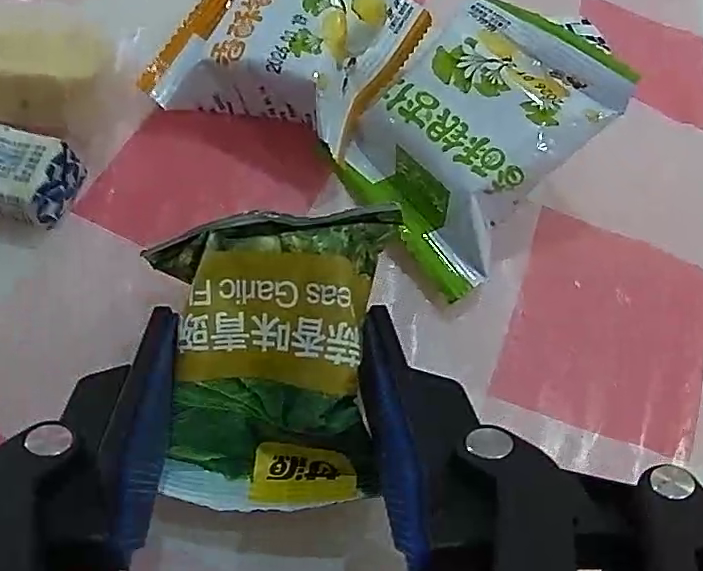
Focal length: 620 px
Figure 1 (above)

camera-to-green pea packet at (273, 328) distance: 108 mm
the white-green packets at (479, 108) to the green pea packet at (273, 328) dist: 74 mm
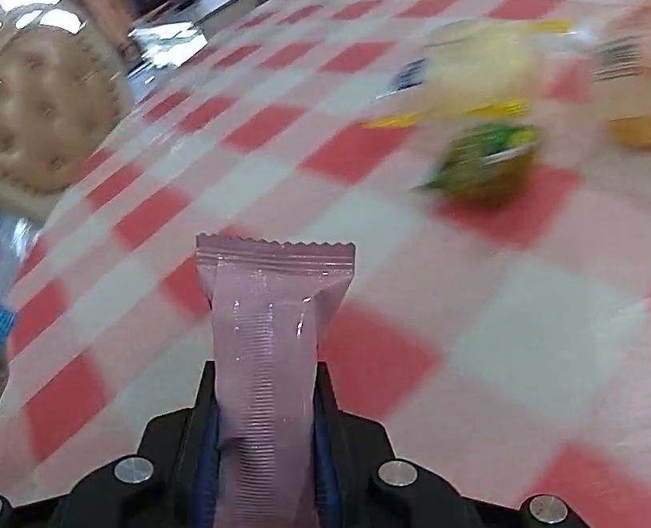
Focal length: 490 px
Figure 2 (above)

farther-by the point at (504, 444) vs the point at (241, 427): 45 mm
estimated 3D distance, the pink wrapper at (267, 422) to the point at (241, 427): 6 mm
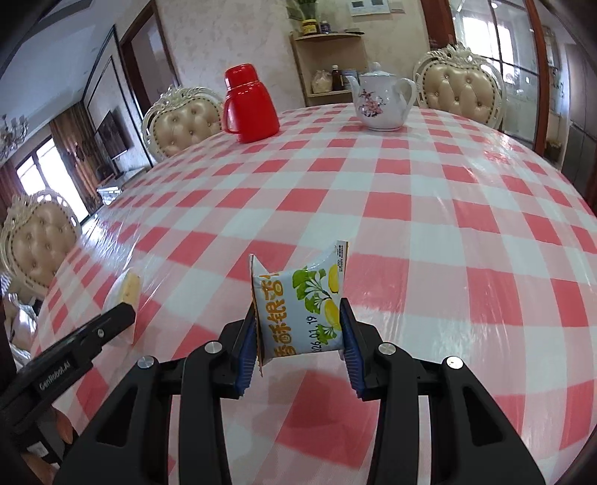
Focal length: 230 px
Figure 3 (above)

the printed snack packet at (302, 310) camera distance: 95 mm
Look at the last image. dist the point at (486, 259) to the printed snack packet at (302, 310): 190 mm
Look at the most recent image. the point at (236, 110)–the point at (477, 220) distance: 601 mm
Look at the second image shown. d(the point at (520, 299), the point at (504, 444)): 59 mm
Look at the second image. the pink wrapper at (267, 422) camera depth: 99 mm
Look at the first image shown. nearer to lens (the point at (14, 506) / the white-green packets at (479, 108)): the point at (14, 506)
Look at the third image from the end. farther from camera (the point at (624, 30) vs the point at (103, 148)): the point at (624, 30)
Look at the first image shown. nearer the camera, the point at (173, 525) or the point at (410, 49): the point at (173, 525)
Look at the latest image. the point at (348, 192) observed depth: 290 mm
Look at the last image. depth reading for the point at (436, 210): 230 mm
